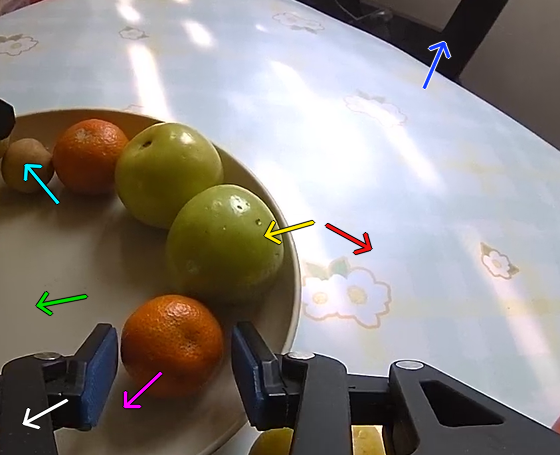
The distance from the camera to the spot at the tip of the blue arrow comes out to 27.4 in.
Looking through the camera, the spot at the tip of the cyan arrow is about 8.2 in away.
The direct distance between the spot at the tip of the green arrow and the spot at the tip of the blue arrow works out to 27.5 in.
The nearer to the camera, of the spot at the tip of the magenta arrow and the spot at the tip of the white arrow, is the spot at the tip of the white arrow.
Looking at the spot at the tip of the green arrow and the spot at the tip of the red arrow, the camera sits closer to the spot at the tip of the green arrow.
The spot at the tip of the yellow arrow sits 7.0 in from the camera.
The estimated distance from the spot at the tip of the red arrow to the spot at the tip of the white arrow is 7.8 in.
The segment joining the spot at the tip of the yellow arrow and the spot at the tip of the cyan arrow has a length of 4.7 in.
